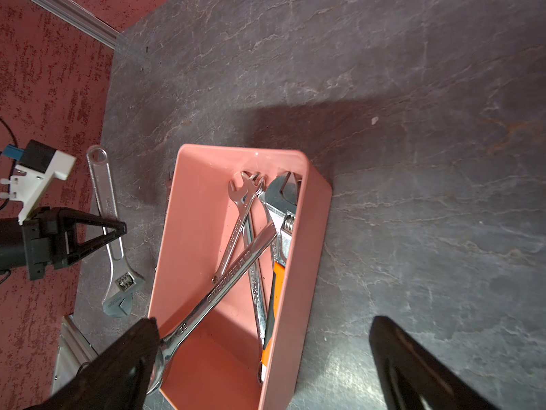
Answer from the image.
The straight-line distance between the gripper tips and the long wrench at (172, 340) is 18 cm.
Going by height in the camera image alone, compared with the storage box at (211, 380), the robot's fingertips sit higher.
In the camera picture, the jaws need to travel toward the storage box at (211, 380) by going down.
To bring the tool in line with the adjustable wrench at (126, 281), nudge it left.
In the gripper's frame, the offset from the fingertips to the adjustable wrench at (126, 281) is 21 cm to the left, 18 cm down and 21 cm forward.
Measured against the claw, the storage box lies left.
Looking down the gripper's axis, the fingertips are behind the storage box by 8 cm.
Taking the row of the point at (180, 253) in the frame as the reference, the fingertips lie below it.
